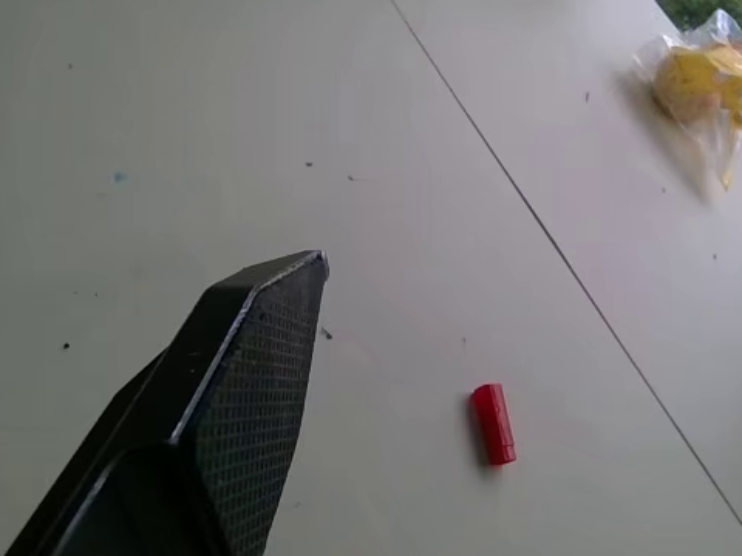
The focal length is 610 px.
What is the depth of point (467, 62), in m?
0.355
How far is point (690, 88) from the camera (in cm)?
46.6
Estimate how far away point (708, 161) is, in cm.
47.1
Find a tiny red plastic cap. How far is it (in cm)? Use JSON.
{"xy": [489, 403], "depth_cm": 21.8}
